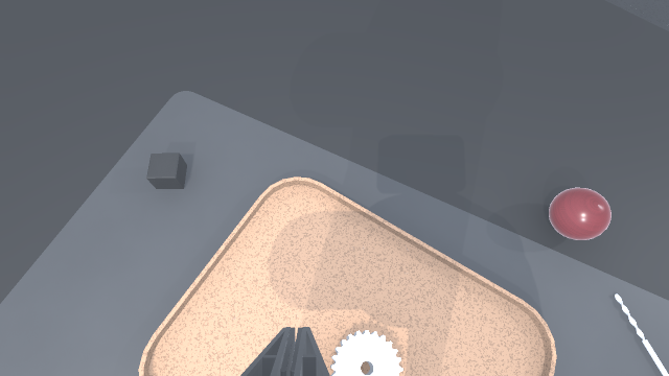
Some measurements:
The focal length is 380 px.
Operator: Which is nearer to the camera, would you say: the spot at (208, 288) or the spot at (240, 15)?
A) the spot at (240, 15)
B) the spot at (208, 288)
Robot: B)
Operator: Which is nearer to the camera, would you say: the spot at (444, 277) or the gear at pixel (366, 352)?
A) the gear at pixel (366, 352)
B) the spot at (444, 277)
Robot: A)
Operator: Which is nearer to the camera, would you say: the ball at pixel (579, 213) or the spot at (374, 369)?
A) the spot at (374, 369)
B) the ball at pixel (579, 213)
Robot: A)
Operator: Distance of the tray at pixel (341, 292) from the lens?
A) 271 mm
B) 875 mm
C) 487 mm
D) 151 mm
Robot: A)
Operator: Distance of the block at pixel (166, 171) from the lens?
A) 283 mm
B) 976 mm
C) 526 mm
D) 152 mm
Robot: A)
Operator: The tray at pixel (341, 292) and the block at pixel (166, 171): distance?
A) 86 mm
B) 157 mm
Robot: B)
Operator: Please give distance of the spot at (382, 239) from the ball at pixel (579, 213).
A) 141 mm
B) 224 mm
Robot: A)
